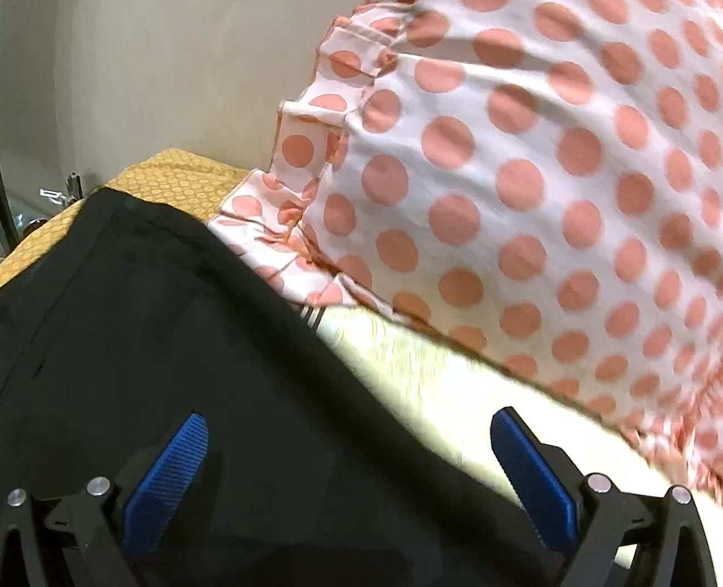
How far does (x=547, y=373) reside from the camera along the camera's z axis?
8.38 inches

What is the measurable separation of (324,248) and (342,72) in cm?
13.5

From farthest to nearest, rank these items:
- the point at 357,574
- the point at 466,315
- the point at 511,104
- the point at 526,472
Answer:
1. the point at 466,315
2. the point at 511,104
3. the point at 357,574
4. the point at 526,472

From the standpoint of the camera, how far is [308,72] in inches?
10.41

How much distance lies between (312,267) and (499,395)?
156mm

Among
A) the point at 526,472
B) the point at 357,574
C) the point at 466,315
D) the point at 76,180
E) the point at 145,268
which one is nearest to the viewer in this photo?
the point at 526,472

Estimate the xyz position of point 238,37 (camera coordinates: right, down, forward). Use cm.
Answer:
(-11.6, -25.5, 25.1)

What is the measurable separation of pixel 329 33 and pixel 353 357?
241 millimetres

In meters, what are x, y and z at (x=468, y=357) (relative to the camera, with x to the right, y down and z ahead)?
(0.075, 0.044, 0.230)

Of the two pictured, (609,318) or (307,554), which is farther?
(609,318)

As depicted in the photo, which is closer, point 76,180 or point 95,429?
point 95,429

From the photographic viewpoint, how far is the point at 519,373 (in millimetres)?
220

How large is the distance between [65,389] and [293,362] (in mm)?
119

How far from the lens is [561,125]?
147 mm

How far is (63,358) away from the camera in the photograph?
120 millimetres

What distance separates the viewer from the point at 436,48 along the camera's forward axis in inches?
6.15

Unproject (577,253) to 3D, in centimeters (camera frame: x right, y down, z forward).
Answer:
(12.5, -2.5, 17.0)

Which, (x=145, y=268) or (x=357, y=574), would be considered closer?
(x=357, y=574)

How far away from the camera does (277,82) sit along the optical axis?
0.905ft

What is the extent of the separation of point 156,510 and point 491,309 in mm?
194

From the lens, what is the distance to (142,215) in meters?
0.196

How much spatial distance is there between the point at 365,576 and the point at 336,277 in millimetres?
180

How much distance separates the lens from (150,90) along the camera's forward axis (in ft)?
0.985
